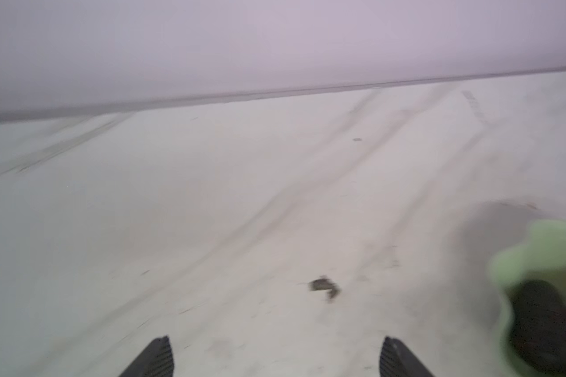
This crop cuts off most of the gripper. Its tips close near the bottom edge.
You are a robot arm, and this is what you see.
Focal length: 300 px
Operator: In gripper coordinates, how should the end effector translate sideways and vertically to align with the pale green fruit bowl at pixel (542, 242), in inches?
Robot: right by 11; down by 4
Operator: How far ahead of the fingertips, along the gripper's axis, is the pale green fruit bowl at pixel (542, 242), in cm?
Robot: 19
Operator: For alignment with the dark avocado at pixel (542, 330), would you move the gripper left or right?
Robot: right
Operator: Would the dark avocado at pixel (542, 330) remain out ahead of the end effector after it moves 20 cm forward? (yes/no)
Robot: No
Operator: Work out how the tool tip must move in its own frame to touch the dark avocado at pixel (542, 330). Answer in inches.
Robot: right by 9; down by 5; forward by 5
